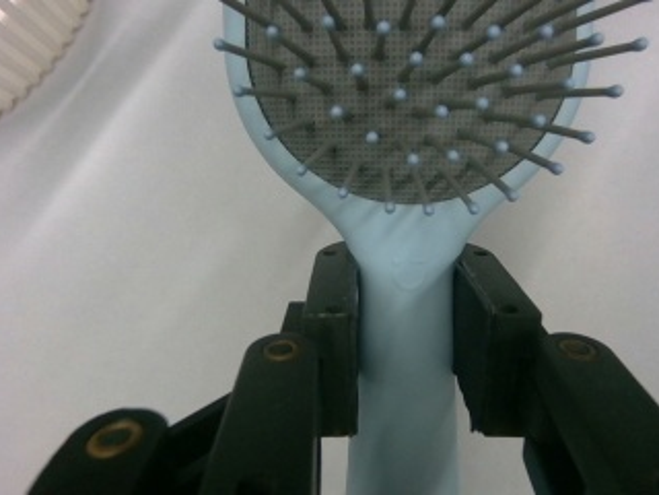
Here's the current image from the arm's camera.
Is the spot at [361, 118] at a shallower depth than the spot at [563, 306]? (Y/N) Y
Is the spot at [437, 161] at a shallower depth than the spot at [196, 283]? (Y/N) Y
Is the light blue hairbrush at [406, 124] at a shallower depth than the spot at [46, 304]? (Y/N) Y
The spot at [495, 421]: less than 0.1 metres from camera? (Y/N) Y
